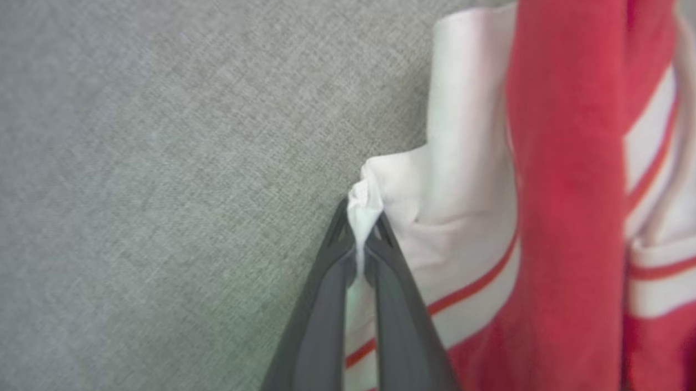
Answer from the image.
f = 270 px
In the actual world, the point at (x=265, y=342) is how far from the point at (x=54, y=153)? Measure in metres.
Around 0.106 m
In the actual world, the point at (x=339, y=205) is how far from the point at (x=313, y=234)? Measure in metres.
Around 0.014 m
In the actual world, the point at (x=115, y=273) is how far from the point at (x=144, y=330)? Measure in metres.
Around 0.023 m
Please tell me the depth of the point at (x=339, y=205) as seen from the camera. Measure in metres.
Around 0.092 m
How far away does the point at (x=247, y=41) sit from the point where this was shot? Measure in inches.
Around 3.7 in
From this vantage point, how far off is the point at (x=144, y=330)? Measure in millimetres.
Around 98 mm
